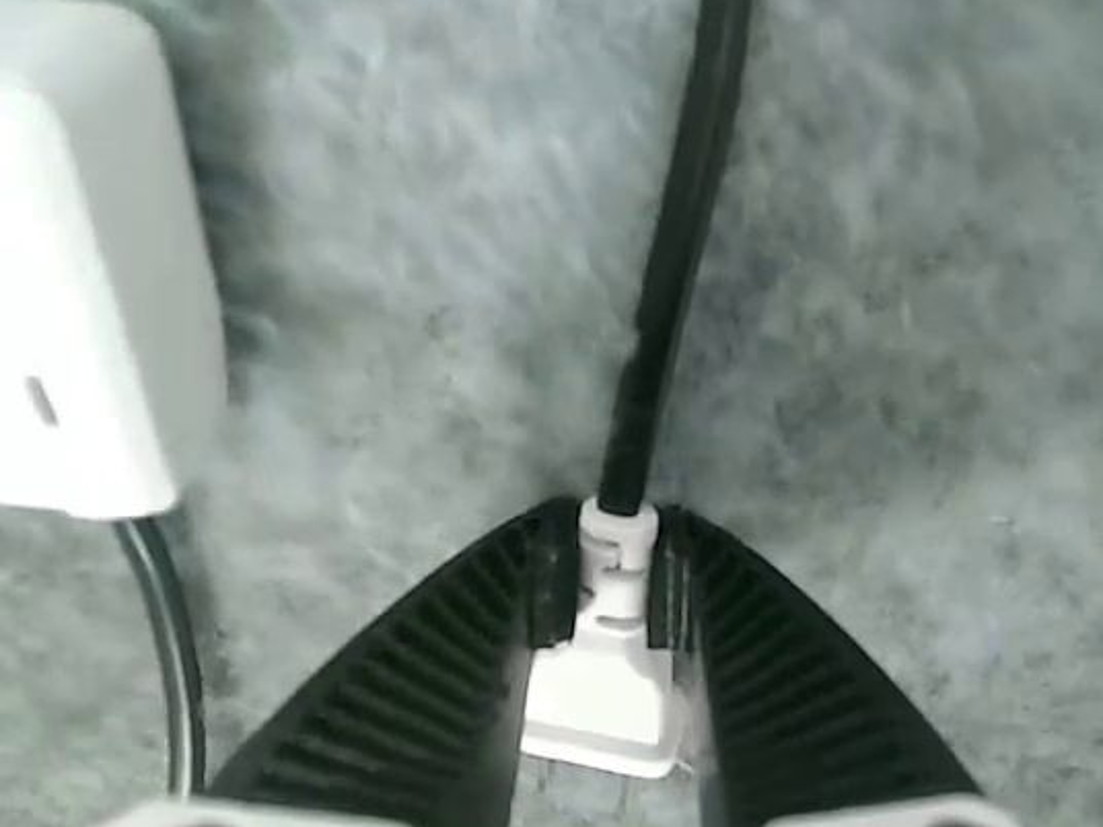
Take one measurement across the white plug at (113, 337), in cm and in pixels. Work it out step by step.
Actual size ≈ 5.0 cm
Endpoints: (113, 7), (113, 517)
Size in pixels = 517 - 7 = 510 px
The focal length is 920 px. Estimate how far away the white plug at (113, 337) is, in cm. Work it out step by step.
Depth = focal length × actual size / size in pixels = 920 × 5.0 / 510 = 9.0 cm
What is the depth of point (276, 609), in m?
0.129
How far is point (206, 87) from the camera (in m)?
0.092
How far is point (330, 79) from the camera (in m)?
0.091
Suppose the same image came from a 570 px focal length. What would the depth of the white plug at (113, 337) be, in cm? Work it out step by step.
Depth = focal length × actual size / size in pixels = 570 × 5.0 / 510 = 5.6 cm
